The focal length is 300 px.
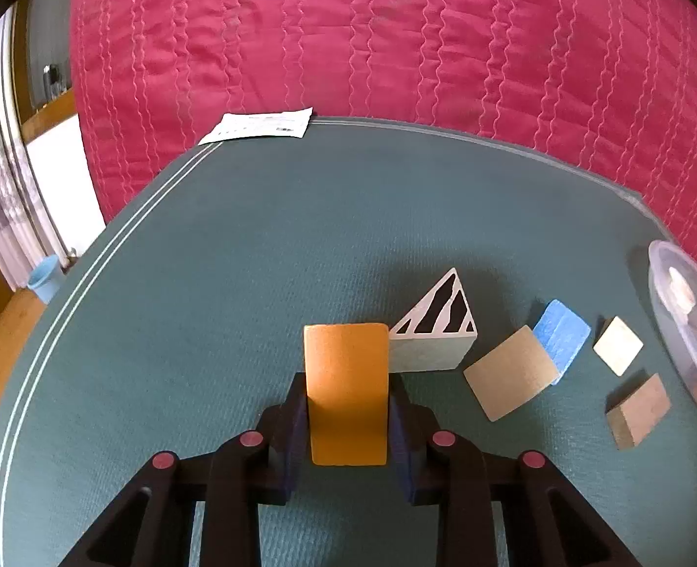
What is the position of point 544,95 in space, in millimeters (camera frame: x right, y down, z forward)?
(302, -298, 327)

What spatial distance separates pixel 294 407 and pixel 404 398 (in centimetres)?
3.7

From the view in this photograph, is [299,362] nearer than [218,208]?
Yes

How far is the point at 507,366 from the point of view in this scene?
0.382 feet

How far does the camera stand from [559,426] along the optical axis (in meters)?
0.110

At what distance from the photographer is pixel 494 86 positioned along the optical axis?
1.120 feet

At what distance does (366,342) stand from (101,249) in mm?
239

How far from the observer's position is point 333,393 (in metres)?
0.099

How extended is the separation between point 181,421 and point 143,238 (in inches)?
6.38

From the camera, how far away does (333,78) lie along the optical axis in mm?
372

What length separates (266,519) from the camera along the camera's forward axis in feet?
0.277

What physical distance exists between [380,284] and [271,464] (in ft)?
0.400

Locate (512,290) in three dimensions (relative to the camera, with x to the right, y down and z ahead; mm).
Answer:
(105, 3, 173)

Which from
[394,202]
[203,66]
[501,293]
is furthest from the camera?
[203,66]

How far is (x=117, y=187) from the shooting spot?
513 millimetres

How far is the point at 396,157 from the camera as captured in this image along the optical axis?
30.2 cm

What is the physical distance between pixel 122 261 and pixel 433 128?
0.422m

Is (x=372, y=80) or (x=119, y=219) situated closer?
(x=119, y=219)

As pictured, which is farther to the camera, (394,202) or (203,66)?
(203,66)

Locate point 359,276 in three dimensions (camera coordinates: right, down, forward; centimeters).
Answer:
(0.7, -0.4, 17.6)

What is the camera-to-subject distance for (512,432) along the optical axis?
0.110 metres

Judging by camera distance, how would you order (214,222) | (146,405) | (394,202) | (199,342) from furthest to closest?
(394,202) > (214,222) > (199,342) > (146,405)

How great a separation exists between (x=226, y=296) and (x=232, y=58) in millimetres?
425
